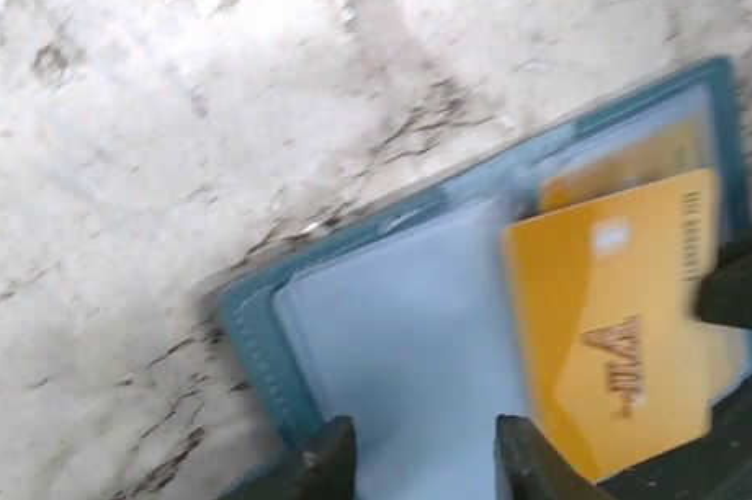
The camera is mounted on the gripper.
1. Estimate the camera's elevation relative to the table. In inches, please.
Approximately 5.9in.
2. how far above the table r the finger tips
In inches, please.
Approximately 1.1in.
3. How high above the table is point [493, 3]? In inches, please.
Approximately 0.0in.
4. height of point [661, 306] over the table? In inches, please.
Approximately 0.9in.
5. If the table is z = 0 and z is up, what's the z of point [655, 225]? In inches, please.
Approximately 1.1in.
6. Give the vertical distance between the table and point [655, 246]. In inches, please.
Approximately 1.0in.
